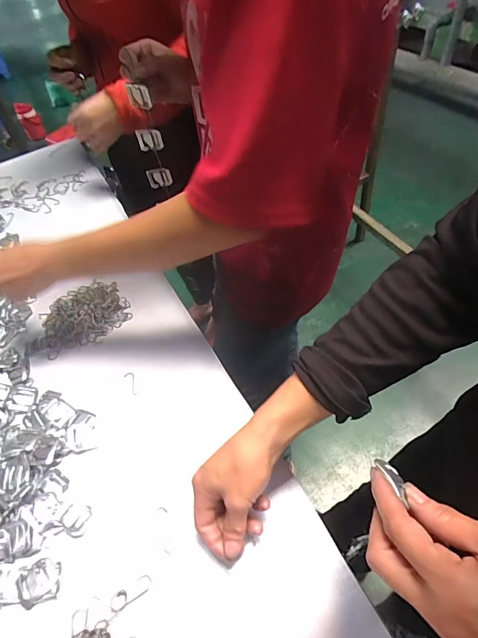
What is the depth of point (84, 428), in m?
0.462
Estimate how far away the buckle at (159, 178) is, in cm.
60.9
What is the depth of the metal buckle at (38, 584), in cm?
37.1
